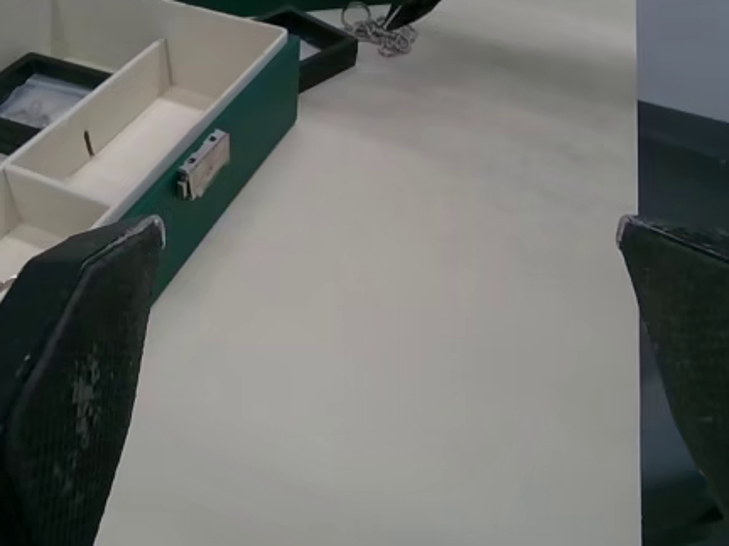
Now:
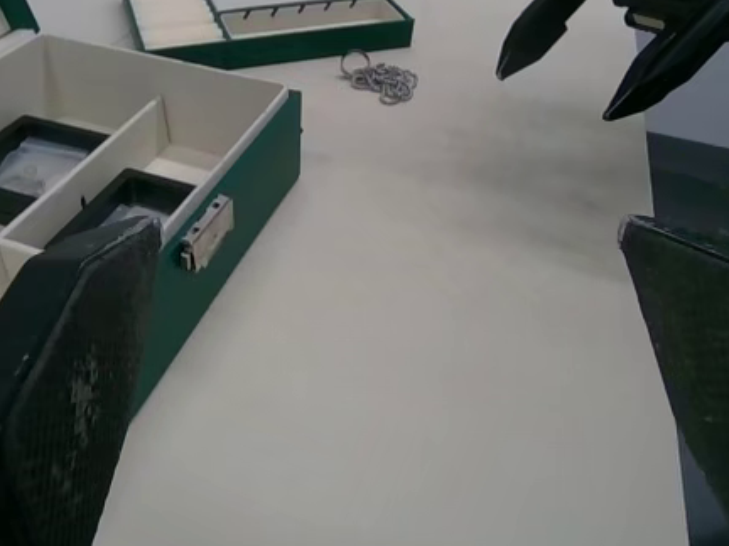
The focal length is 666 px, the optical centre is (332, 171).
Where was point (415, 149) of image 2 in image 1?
[411, 99]
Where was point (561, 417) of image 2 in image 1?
[532, 349]
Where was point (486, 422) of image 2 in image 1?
[462, 351]
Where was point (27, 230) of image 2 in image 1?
[32, 158]
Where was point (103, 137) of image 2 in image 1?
[106, 75]
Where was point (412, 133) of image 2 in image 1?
[408, 85]
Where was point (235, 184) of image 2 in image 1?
[232, 120]
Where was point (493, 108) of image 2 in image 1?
[489, 64]
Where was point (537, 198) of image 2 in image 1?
[526, 150]
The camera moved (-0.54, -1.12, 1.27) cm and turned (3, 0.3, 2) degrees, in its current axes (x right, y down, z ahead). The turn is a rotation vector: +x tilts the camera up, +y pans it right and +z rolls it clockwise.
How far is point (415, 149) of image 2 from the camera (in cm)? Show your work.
Same point in image 1: (411, 99)
Lens distortion: small
Corrected for the turn = (411, 99) rotated by (-3, -0.3, -2) degrees = (405, 132)
Parallax in y = 132 - 149 = -17 px
Pixels from centre = 132 - 171 = -39 px
Depth = (focal length · move down - pixels from centre · move ahead) / parallax = (666 · (-1.12) - (-39) · 1.27) / (-17) = (-745.92 - (-49.53)) / (-17) = -696.39 / (-17) = 41.0 cm
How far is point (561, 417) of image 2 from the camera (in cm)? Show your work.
Same point in image 1: (532, 349)
Lens distortion: small
Corrected for the turn = (532, 349) rotated by (-3, -0.3, -2) degrees = (538, 379)
Parallax in y = 379 - 417 = -38 px
Pixels from centre = 379 - 171 = 208 px
Depth = (focal length · move down - pixels from centre · move ahead) / parallax = (666 · (-1.12) - 208 · 1.27) / (-38) = (-745.92 - 264.16) / (-38) = -1010.08 / (-38) = 26.6 cm
